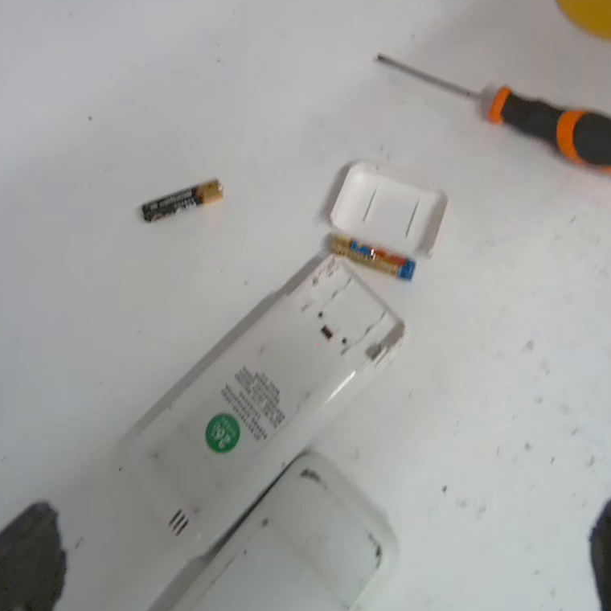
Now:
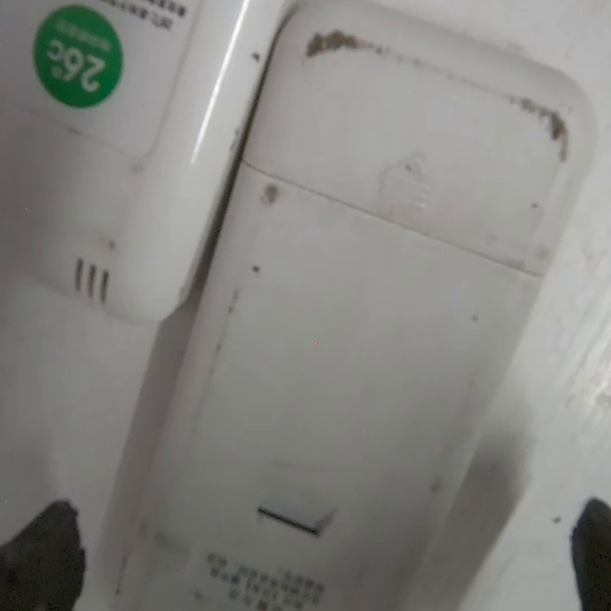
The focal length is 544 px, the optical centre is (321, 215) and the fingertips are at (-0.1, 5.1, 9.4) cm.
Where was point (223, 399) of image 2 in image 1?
[203, 609]
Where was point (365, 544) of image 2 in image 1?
out of view
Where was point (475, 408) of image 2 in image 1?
out of view
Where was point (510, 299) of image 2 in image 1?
out of view
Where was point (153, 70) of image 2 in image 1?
[245, 451]
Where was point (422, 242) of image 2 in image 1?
[312, 576]
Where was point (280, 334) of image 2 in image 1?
[241, 587]
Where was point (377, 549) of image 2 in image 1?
out of view
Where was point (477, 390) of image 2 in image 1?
out of view
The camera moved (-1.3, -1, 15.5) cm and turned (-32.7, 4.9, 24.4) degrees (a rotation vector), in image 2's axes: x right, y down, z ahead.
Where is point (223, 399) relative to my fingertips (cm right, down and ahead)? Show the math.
In image 1: (203, 609)
Lens distortion: small, but non-square pixels can throw off triangulation
Depth by eye ≈ 9.8 cm
Right of the camera ≈ -1.8 cm
Down from the camera ≈ 3.1 cm
From the fingertips = (right, down, depth) − fingertips = (-1.8, 3.1, 9.8) − (-0.1, 5.1, 9.4) = (-1.7, -2.0, 0.4) cm
Would closing now pinch that exact spot? maybe
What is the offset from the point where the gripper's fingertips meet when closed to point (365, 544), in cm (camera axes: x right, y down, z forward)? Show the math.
In image 1: out of view, so can't triangulate
Depth by eye ≈ 10.0 cm
Right of the camera ≈ 0.8 cm
Down from the camera ≈ 5.7 cm
From the fingertips = (right, down, depth) − fingertips = (0.8, 5.7, 10.0) − (-0.1, 5.1, 9.4) = (0.9, 0.6, 0.6) cm
Would closing now pinch that exact spot? yes
